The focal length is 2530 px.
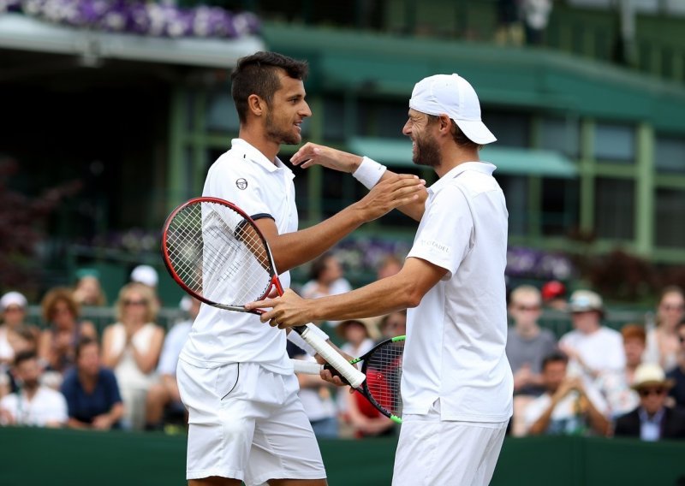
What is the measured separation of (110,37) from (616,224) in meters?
13.1

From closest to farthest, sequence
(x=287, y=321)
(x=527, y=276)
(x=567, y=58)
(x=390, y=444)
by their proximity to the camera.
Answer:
(x=287, y=321), (x=390, y=444), (x=527, y=276), (x=567, y=58)

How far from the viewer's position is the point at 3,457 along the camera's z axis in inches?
626

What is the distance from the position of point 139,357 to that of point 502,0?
25.2 metres

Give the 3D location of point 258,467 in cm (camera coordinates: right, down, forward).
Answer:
(-37, 99, 1114)

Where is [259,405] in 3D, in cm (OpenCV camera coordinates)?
(-35, 69, 1070)

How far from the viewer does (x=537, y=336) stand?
20484 millimetres

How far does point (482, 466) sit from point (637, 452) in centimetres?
673

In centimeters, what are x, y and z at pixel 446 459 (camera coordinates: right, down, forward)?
(39, 82, 954)

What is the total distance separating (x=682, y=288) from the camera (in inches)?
1646

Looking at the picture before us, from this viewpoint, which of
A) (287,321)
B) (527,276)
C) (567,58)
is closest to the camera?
(287,321)

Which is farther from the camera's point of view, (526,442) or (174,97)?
(174,97)

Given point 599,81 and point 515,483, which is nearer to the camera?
point 515,483

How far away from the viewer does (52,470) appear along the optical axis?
16000mm

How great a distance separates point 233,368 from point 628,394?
9423mm

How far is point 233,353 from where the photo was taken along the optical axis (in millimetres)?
10523

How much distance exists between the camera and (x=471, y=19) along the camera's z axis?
151ft

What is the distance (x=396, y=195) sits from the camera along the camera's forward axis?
10.00 meters

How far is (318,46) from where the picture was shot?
41156 millimetres

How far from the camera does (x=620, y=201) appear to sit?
46.5 m

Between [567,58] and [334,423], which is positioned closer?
[334,423]

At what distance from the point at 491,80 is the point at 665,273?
4493mm

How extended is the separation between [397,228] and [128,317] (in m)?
20.3
